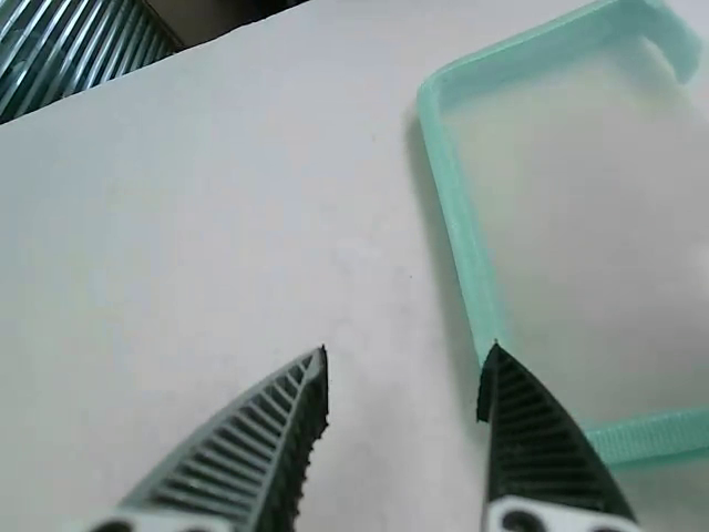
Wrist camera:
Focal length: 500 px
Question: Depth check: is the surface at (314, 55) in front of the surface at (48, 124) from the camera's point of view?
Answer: yes

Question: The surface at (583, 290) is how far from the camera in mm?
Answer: approximately 189 millimetres

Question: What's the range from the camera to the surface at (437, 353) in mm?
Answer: approximately 195 millimetres

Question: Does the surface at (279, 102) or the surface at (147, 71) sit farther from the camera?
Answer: the surface at (147, 71)

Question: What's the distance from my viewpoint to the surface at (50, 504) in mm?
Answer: approximately 219 millimetres

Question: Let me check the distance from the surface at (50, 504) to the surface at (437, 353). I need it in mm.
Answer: approximately 181 millimetres

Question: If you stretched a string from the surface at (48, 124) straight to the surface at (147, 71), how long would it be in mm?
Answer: approximately 98 millimetres

